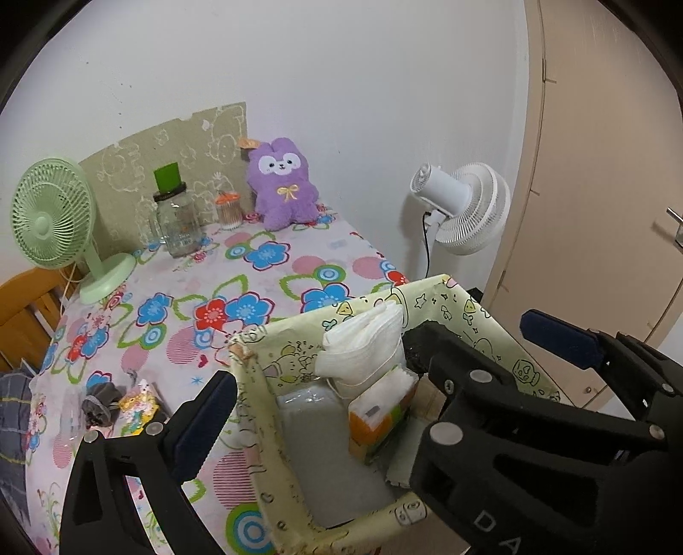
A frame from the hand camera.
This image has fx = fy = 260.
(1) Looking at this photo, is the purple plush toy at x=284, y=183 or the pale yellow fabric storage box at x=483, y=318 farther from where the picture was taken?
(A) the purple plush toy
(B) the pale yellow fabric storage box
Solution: A
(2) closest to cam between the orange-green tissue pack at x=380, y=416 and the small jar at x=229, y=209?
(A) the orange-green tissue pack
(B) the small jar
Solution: A
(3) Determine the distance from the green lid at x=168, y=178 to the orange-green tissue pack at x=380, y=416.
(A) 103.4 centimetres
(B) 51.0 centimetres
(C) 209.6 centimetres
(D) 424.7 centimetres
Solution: B
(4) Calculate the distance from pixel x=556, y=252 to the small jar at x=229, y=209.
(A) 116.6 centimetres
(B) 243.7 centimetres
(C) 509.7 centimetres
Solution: A
